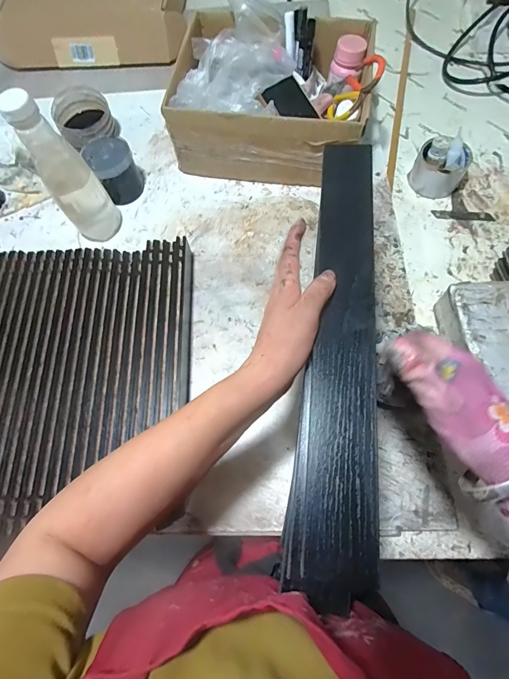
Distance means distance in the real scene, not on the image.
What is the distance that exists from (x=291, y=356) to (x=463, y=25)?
38.40 inches

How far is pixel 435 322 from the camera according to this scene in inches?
20.76

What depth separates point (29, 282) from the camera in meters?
0.523

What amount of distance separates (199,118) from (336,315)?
0.423 m

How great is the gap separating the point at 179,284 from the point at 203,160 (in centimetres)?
25.9

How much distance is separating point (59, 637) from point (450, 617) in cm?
126.5

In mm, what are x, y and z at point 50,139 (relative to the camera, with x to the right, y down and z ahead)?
(-282, -276, 480)

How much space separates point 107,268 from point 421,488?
0.529 metres

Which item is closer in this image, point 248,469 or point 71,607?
point 71,607

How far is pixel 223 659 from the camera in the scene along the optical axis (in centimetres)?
19.1

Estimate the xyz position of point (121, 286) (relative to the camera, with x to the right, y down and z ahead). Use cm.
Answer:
(-19.5, -7.8, 51.2)

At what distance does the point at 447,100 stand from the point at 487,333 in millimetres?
544

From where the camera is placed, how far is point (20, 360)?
473mm

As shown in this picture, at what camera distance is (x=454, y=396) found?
0.244 m

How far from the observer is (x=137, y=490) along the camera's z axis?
0.265m

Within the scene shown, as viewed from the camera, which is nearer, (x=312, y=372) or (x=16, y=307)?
(x=312, y=372)

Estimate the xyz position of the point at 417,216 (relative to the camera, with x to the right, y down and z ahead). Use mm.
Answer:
(284, -215, 608)

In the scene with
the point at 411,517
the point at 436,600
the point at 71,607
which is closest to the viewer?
the point at 71,607

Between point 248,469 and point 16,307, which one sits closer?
point 248,469

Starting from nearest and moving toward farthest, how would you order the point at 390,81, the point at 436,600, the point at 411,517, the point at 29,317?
the point at 411,517 < the point at 29,317 < the point at 390,81 < the point at 436,600

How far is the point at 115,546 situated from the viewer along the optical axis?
26.5cm

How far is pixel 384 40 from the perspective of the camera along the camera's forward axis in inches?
30.84

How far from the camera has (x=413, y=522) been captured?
0.421m
